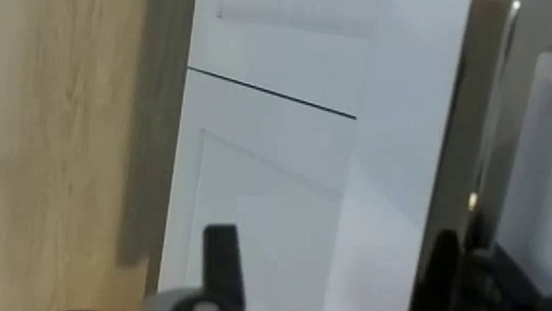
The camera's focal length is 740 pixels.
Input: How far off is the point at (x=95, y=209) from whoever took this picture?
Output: around 90.1 cm
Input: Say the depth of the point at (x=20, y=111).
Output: around 82.6 cm
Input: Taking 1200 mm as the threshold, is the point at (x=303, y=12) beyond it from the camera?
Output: no
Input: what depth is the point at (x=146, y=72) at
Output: around 89.5 cm
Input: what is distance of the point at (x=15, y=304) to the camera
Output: around 87.5 cm
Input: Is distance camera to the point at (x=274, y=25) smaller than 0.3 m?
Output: no
